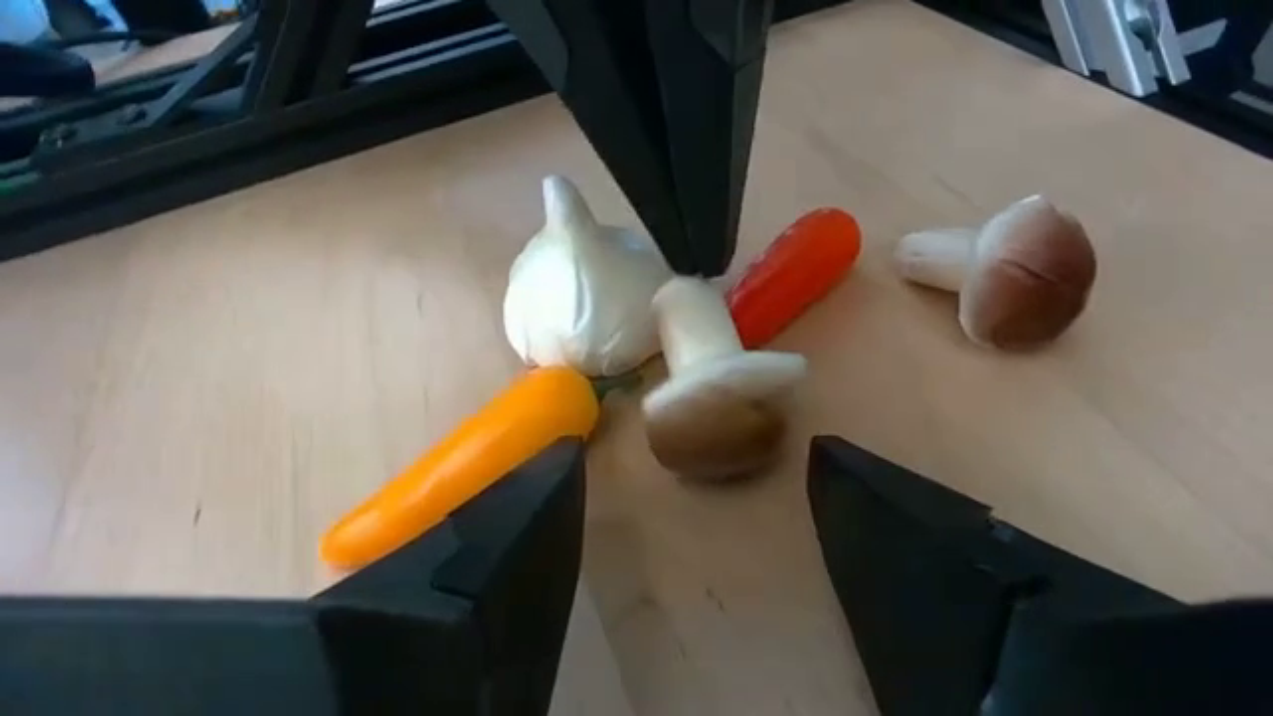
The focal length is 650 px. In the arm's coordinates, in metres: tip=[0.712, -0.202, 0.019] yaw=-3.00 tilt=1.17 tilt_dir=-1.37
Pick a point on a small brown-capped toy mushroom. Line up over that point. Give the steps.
Small brown-capped toy mushroom: at (709, 388)
Where the gripper would land: (701, 476)
Error right in the image ≈ 0.003 m
Error up in the image ≈ 0.005 m
Image right, in the arm's axes = (cos(yaw), sin(yaw)) = (cos(-3.00), sin(-3.00)) = (-0.990, -0.141)
Image up, in the arm's axes = (-sin(yaw), cos(yaw)) = (0.141, -0.990)
Move = error right × image right + error up × image up = 0.003 × (-0.990, -0.141) + 0.005 × (0.141, -0.990) = (-0.002, -0.005) m
Target = tip + move = (0.712, -0.202) + (-0.002, -0.005) = (0.710, -0.207) m
Distance to move = √((-0.002)² + (-0.005)²) = 0.005 m
Lined up before moving (within 0.02 m)? 0.005 < 0.02, so yes
